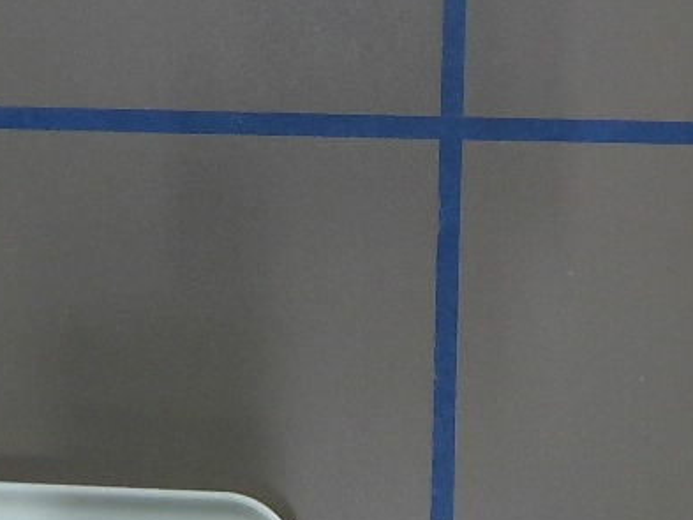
**Question:** Estimate the camera's range to pixel (455, 62). Use a full sentence.
**Answer:** The estimated depth of pixel (455, 62) from the camera is 14.1 in.

**Question:** Judging from the image, how far is pixel (258, 476) from pixel (191, 73)? Use a full sentence.
**Answer:** Pixel (258, 476) and pixel (191, 73) are 7.0 in apart.

**Question:** Work out how far pixel (438, 136) is from the camera's viewpoint. Use a full sentence.
**Answer:** From the lens, pixel (438, 136) is about 14.0 in away.

**Question:** Depth of pixel (258, 476) from the viewer? Use a full sentence.
**Answer:** The depth of pixel (258, 476) is 13.7 in.

**Question:** Tell me the distance between pixel (438, 136) and pixel (74, 189). Tell me briefly.
**Answer:** Straight-line distance, pixel (438, 136) to pixel (74, 189): 6.3 in.

**Question:** Give me the direct distance from pixel (642, 381) to pixel (455, 62). Use a full sentence.
**Answer:** In the real scene, pixel (642, 381) and pixel (455, 62) are separated by 6.3 in, point to point.

